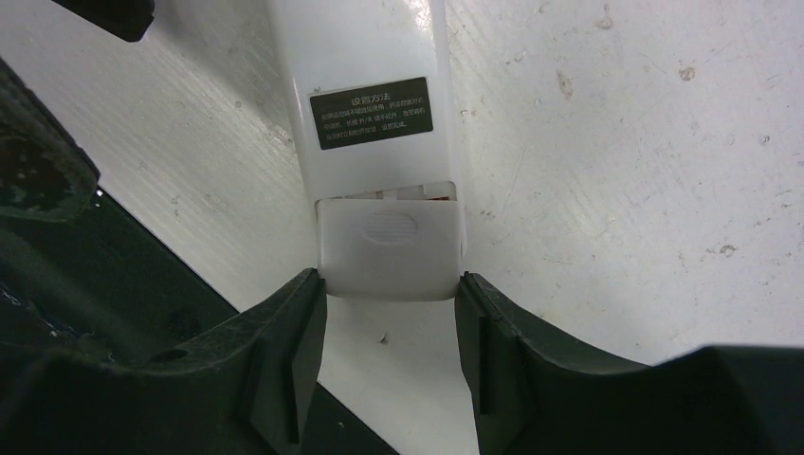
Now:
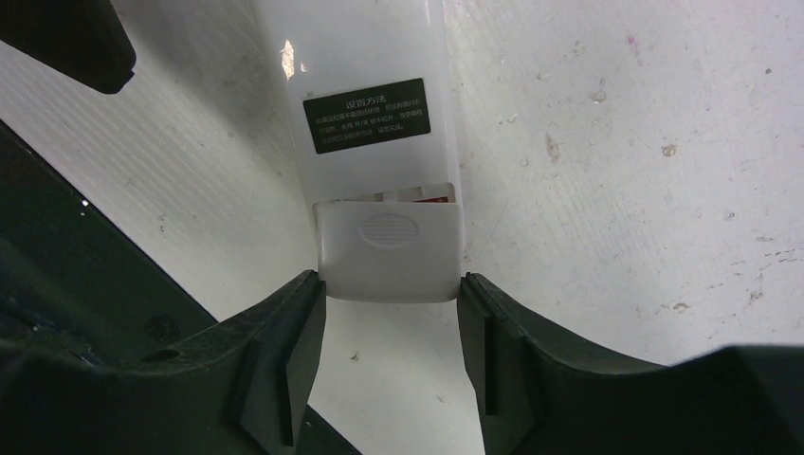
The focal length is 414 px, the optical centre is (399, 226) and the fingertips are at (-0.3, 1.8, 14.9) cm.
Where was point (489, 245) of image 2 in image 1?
[512, 197]
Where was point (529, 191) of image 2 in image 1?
[546, 134]
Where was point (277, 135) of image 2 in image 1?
[284, 100]
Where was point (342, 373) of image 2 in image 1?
[372, 356]
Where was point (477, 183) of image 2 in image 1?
[490, 130]
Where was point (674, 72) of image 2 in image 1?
out of view
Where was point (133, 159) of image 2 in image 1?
[144, 140]
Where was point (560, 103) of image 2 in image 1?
[566, 35]
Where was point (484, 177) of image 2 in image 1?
[498, 123]
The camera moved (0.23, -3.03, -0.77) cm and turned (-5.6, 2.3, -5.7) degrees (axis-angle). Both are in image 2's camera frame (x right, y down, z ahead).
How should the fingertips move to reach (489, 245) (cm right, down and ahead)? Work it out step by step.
Same point in image 1: (512, 197)
Lens distortion: small
Corrected for the turn = (512, 197) rotated by (5.6, -2.3, 5.7) degrees = (500, 167)
Parallax in y = 167 - 245 = -78 px
Pixels from centre = 167 - 226 = -59 px
Depth = (focal length × move down - pixels from centre × move ahead) / parallax = (414 × (-3.03) - (-59) × (-0.77)) / (-78) = (-1254.42 - 45.43) / (-78) = -1299.85 / (-78) = 16.7 cm
Right of the camera = (x - centre x) × depth / focal length = (489 - 399) × 16.7 / 414 = 3.6 cm
Down from the camera = (y - centre y) × depth / focal length = (245 - 226) × 16.7 / 414 = 0.8 cm
Offset = (right, down, depth) - fingertips = (3.6, 0.8, 16.7) - (-0.3, 1.8, 14.9) = (3.9, -1.0, 1.8) cm
Between the fingers? no
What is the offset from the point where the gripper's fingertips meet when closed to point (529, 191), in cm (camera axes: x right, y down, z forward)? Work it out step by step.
Same point in image 1: (546, 134)
Lens distortion: small
Corrected for the turn = (546, 134) rotated by (5.6, -2.3, 5.7) degrees = (541, 107)
Parallax in y = 107 - 191 = -84 px
Pixels from centre = 107 - 226 = -119 px
Depth = (focal length × move down - pixels from centre × move ahead) / parallax = (414 × (-3.03) - (-119) × (-0.77)) / (-84) = (-1254.42 - 91.63) / (-84) = -1346.05 / (-84) = 16.0 cm
Right of the camera = (x - centre x) × depth / focal length = (529 - 399) × 16.0 / 414 = 5.0 cm
Down from the camera = (y - centre y) × depth / focal length = (191 - 226) × 16.0 / 414 = -1.4 cm
Offset = (right, down, depth) - fingertips = (5.0, -1.4, 16.0) - (-0.3, 1.8, 14.9) = (5.3, -3.2, 1.1) cm
Between the fingers? no
